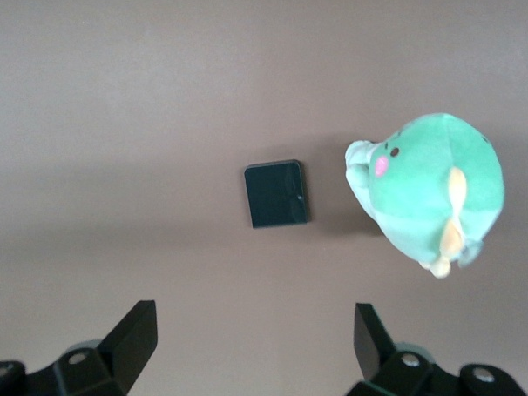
The hand-frame displacement from the fingertips to the plush located at 429,183 is 12.1 centimeters to the right, 5.3 centimeters up and 9.1 centimeters forward.
